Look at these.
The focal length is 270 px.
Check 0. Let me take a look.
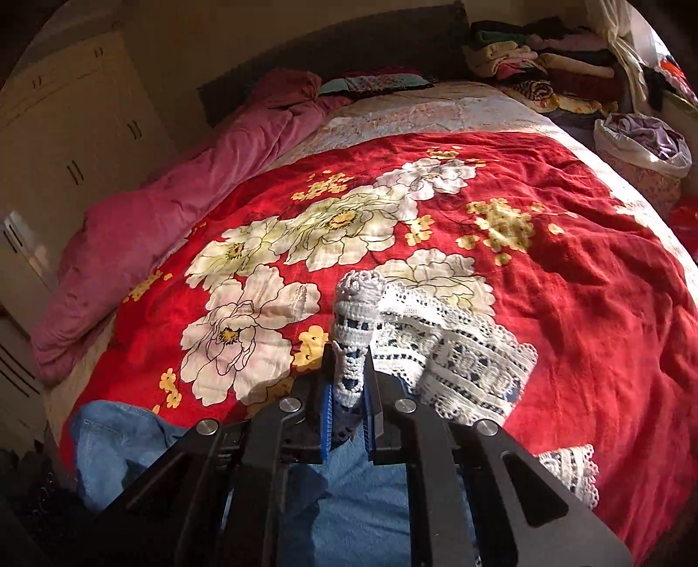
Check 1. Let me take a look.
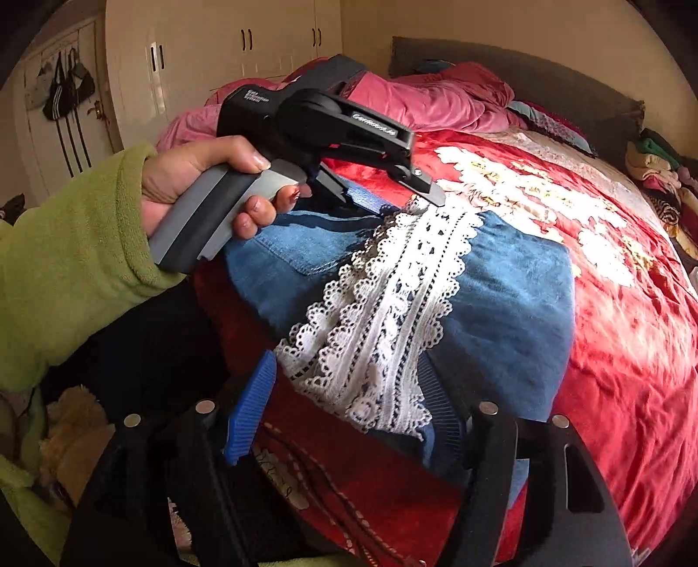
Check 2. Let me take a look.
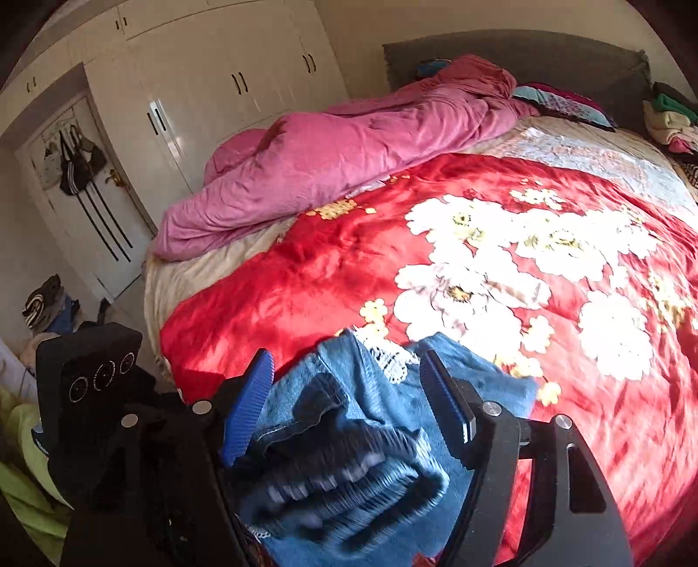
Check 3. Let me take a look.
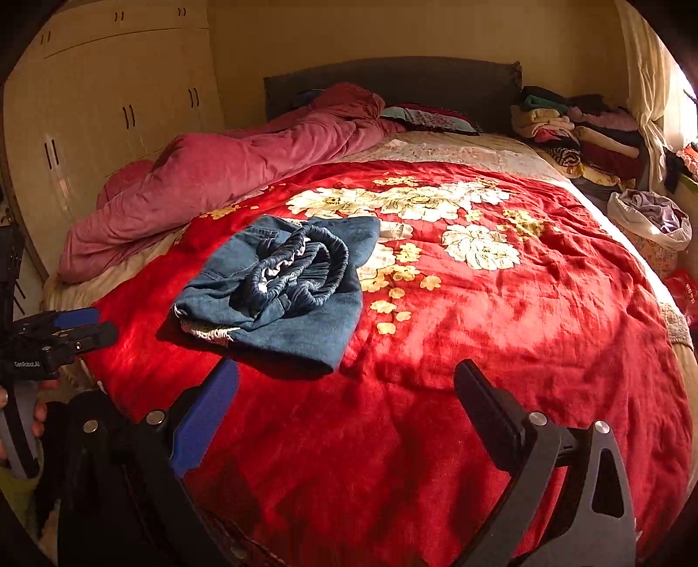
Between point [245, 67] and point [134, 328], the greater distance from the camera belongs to point [245, 67].
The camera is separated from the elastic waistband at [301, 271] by 24.3 cm.
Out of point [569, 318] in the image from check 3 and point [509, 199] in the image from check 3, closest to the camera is point [569, 318] in the image from check 3.
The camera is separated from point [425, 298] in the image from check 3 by 25.6 cm.
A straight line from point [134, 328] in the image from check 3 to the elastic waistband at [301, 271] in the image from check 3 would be 25.4 cm long.
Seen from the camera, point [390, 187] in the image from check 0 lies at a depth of 35.1 cm.
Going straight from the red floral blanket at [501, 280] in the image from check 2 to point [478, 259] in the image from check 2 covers 4.3 cm.
